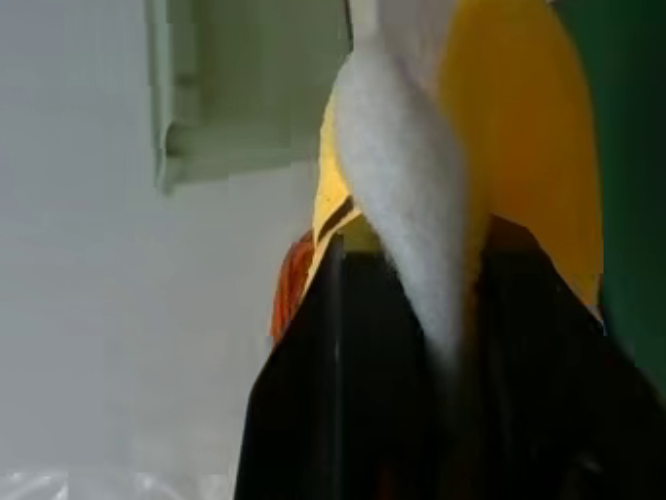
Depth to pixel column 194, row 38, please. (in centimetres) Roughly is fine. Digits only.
53

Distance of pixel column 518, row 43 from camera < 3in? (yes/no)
No

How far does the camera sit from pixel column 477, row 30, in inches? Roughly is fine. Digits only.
4

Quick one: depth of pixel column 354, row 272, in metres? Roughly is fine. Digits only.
0.07

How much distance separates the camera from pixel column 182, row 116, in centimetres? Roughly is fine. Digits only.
51

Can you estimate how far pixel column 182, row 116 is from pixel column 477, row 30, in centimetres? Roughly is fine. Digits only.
44

